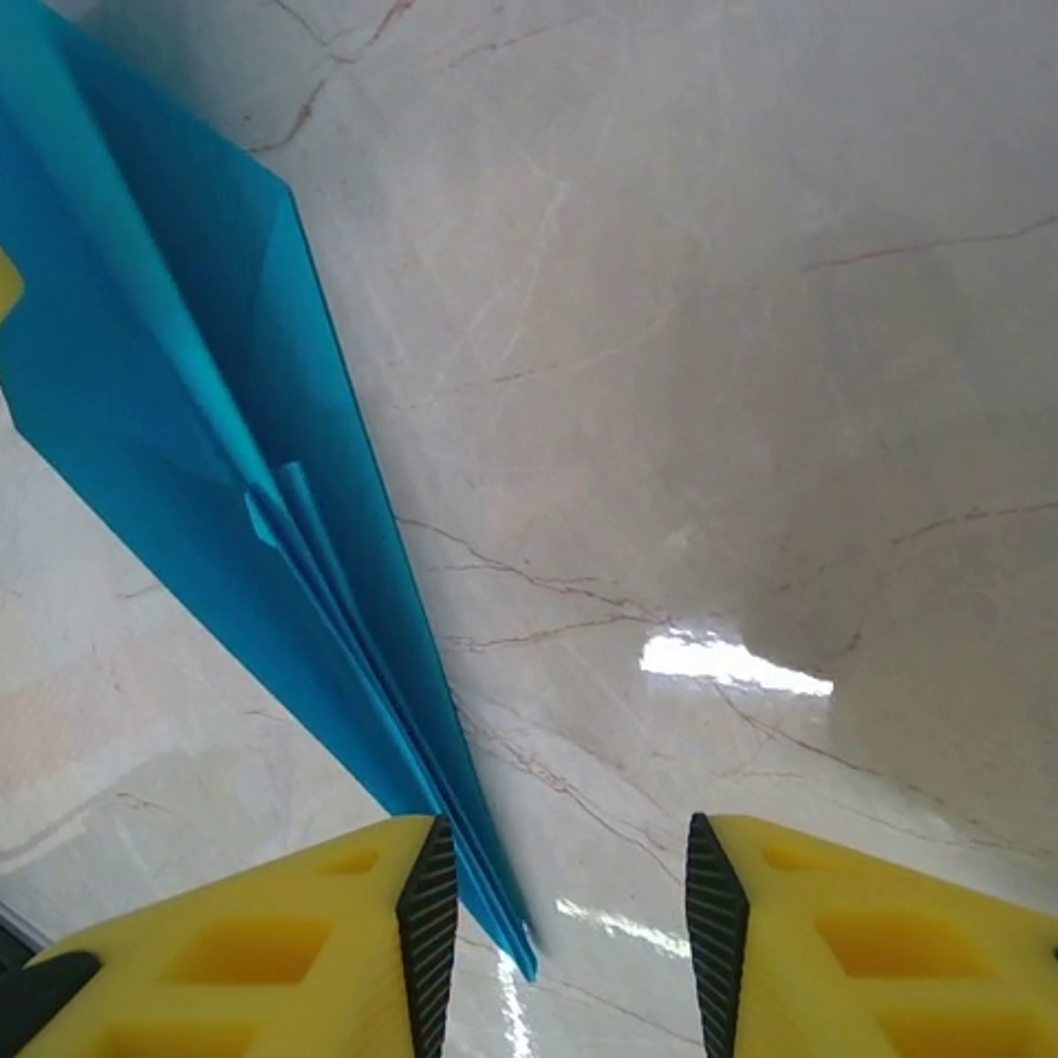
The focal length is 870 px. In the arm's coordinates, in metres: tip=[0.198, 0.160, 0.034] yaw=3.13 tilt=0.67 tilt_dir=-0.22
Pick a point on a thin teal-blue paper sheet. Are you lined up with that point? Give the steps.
Thin teal-blue paper sheet: at (166, 353)
Going straight down, the gripper lands at: (698, 743)
Offset right in the image ≈ -0.092 m
Offset up in the image ≈ 0.047 m
Image right, in the arm's axes = (cos(yaw), sin(yaw)) = (cos(3.13), sin(3.13)) = (-1.000, 0.012)
Image up, in the arm's axes = (-sin(yaw), cos(yaw)) = (-0.012, -1.000)
Move = offset right × image right + offset up × image up = -0.092 × (-1.000, 0.012) + 0.047 × (-0.012, -1.000) = (0.091, -0.048) m
Goal = tip + move = (0.198, 0.160) + (0.091, -0.048) = (0.289, 0.112) m
Distance to move = √(0.091² + (-0.048)²) = 0.103 m
Lined up (within 0.02 m)? 0.103 ≥ 0.02, so no
